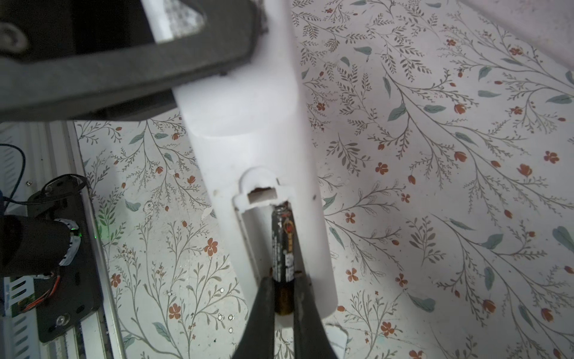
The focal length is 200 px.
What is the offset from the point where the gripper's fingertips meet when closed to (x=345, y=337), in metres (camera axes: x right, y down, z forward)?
(0.066, 0.113, 0.120)

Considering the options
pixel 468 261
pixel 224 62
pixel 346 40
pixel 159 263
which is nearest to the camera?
pixel 224 62

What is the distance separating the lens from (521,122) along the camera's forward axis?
27.8 cm

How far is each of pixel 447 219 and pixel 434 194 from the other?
3.1 cm

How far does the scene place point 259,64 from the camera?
6.8 centimetres

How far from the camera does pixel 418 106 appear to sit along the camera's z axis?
0.992ft

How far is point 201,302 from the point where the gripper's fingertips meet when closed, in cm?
20.0

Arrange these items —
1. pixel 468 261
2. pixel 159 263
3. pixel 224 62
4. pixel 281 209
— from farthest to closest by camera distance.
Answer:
pixel 159 263 → pixel 468 261 → pixel 281 209 → pixel 224 62

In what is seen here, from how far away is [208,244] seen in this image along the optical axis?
0.26 m

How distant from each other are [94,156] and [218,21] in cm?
39.8

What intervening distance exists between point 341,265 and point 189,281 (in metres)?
0.19

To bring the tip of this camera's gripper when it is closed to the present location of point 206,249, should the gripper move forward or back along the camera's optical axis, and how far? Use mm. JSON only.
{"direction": "forward", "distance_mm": 167}

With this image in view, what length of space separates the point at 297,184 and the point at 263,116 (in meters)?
0.03

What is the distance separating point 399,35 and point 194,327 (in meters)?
0.52

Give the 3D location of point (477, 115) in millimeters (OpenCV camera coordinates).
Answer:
(278, -79, 288)

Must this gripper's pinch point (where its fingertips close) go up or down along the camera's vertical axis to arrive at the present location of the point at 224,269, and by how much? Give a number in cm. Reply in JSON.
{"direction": "down", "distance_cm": 6.1}

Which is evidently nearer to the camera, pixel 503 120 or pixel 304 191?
pixel 304 191

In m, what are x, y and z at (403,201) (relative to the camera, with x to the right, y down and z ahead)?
(0.152, 0.032, 0.258)

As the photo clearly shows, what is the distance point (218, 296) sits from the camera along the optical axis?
241 millimetres

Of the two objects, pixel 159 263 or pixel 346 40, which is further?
pixel 346 40

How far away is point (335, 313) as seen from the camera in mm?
224

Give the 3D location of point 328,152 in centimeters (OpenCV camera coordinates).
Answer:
(6.3, -2.9, 29.1)

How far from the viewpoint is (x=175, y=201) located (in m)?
0.29

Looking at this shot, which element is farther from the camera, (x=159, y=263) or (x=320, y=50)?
(x=320, y=50)

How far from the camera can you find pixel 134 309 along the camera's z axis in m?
0.24

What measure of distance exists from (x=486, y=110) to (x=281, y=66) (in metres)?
0.37

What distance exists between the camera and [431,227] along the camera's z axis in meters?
0.24
